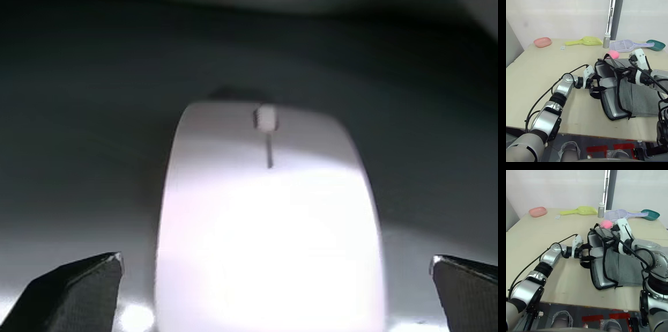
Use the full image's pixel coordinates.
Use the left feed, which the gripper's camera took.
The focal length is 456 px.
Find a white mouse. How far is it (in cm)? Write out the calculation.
Position in the image: (267, 245)
Edge pixels: (157, 241), (381, 253)
Apparent span = sqrt((381 - 157)^2 + (253 - 241)^2) = 224 px
Real span ≈ 5.7 cm
Distance from the camera = focal length * real span / apparent span = 456 * 5.7 / 224 = 11.6 cm
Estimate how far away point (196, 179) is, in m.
0.129
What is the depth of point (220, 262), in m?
0.110
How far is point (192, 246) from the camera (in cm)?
11.2
